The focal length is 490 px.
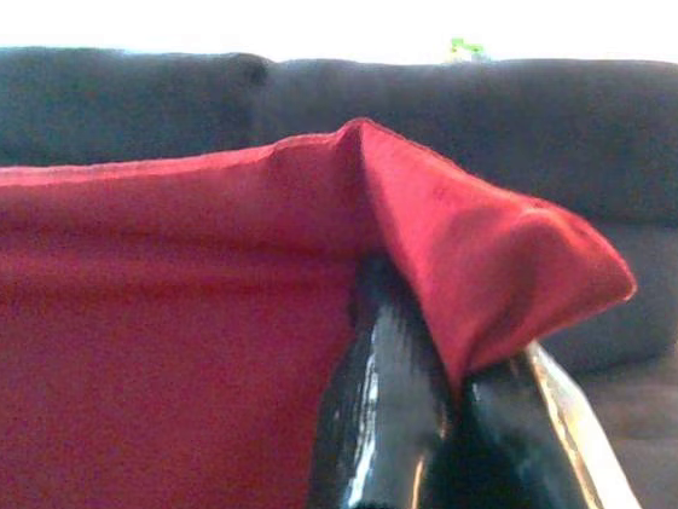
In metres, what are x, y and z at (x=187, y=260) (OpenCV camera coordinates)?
(-0.030, 0.001, 0.100)

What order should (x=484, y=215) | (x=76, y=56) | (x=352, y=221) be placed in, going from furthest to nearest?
(x=76, y=56) → (x=352, y=221) → (x=484, y=215)

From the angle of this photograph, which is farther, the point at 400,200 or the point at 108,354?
the point at 108,354

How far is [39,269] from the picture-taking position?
10.4 centimetres

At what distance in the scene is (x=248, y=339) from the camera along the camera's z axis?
0.100 meters

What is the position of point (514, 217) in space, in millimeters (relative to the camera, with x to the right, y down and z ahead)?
(21, -4, 58)

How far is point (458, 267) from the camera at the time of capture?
2.35 inches

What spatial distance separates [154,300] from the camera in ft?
0.338

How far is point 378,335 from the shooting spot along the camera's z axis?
0.200 feet

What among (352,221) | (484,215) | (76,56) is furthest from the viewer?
(76,56)

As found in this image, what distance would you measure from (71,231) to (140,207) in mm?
17

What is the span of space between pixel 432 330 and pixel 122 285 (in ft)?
0.230

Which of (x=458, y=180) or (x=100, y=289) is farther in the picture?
(x=100, y=289)

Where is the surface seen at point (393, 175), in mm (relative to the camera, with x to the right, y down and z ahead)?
(8, -12, 76)

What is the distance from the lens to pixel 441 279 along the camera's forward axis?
61mm

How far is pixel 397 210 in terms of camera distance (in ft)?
0.236

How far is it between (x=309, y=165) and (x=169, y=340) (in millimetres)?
48

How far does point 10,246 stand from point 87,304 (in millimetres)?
20

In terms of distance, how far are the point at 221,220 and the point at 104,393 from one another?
4.4 cm

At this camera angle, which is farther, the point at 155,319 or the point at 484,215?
the point at 155,319

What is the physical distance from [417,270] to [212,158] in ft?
0.160

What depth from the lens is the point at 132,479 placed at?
0.314 ft

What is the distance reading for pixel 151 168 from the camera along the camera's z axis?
95 mm
